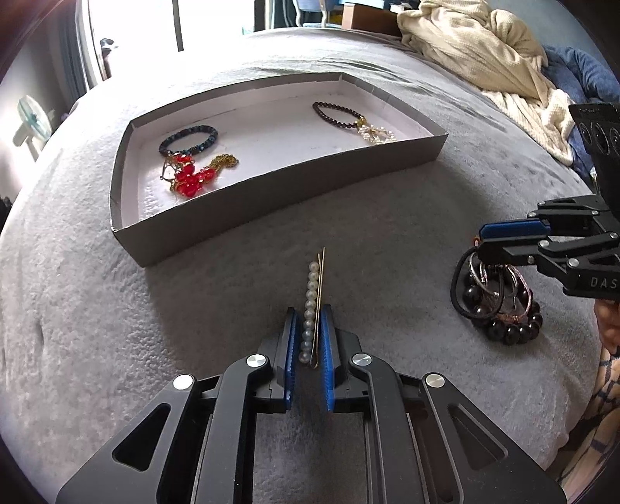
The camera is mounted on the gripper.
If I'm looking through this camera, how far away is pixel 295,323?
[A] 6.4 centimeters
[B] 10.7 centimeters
[B] 10.7 centimeters

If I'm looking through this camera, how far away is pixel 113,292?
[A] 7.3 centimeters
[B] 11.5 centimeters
[B] 11.5 centimeters

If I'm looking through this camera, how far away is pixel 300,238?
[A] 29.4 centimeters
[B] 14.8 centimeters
[B] 14.8 centimeters

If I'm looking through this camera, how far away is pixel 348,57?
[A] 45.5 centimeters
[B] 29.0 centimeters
[A] 45.5 centimeters

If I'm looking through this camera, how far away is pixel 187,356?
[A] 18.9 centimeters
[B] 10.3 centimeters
[B] 10.3 centimeters

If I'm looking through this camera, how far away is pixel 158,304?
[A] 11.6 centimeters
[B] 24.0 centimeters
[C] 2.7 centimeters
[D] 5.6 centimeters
[A] 11.6 centimeters

